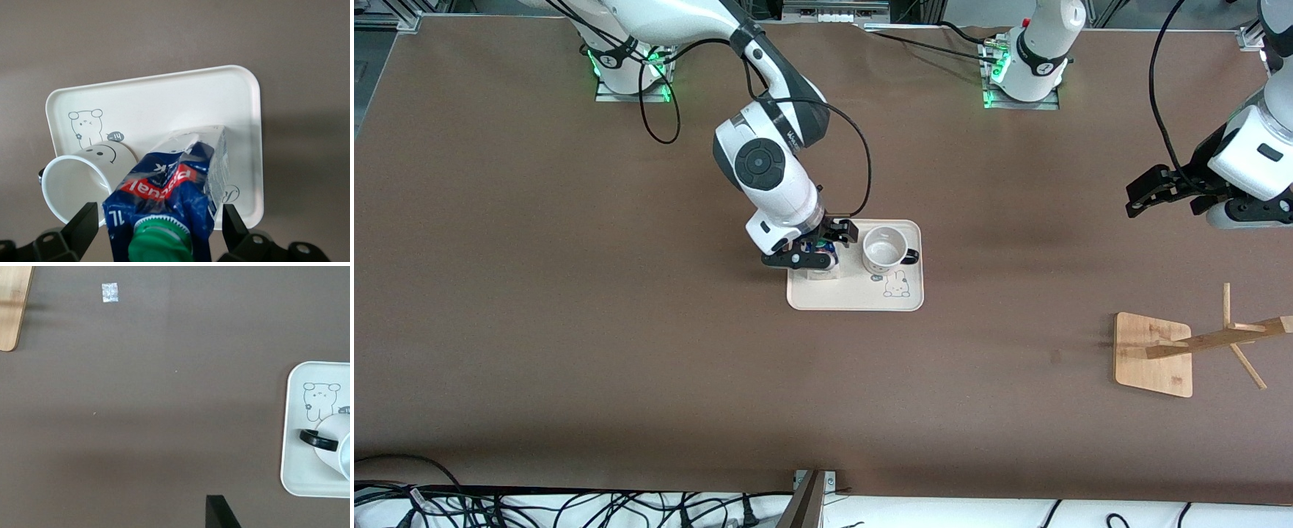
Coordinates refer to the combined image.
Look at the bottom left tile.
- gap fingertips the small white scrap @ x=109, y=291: 44.4 cm
